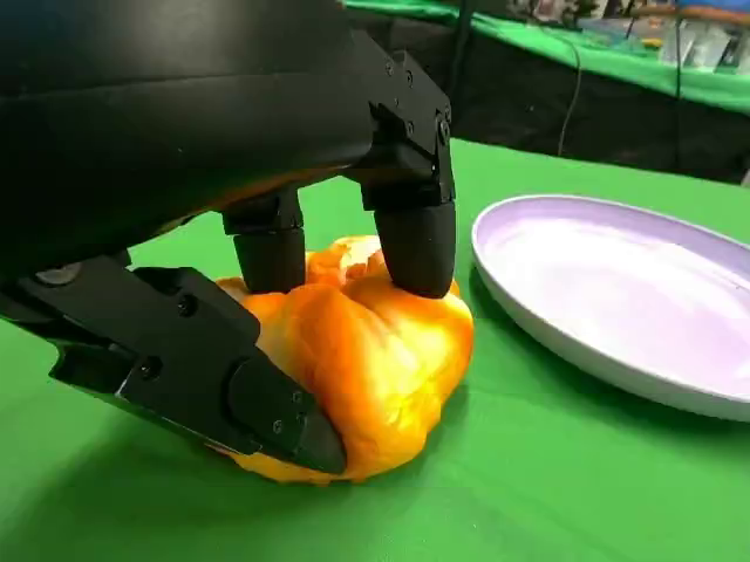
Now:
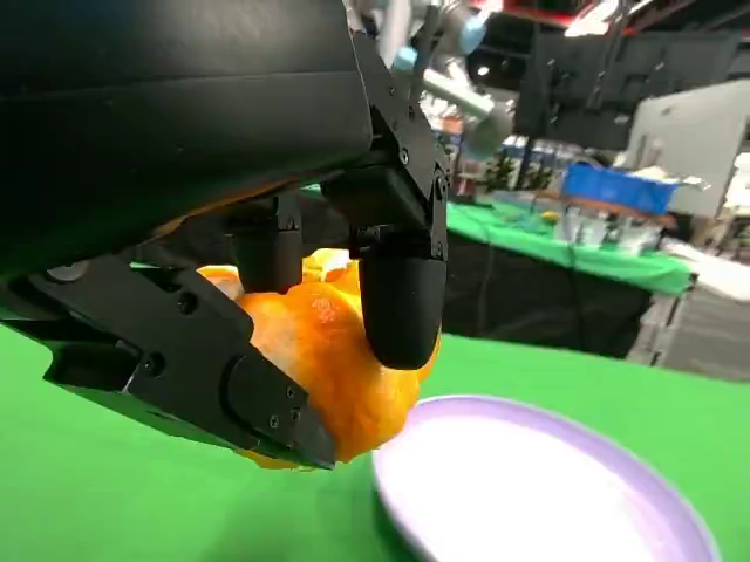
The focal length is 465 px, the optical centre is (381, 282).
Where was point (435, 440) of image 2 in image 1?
[536, 237]
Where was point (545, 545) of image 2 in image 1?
[675, 335]
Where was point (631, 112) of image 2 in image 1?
out of view
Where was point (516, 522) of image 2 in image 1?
[638, 314]
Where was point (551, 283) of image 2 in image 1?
[648, 116]
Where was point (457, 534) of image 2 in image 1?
[572, 319]
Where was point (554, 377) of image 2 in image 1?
[663, 195]
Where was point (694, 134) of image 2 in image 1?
out of view
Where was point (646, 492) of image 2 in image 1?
out of view
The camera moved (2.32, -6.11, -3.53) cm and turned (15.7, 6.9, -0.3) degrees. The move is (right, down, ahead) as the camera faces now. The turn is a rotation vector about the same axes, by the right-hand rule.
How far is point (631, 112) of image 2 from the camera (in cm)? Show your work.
In image 1: out of view, so can't triangulate
Depth by eye ≈ 216.2 cm
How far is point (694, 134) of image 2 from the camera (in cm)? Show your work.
In image 1: out of view, so can't triangulate
Depth by eye ≈ 131.3 cm
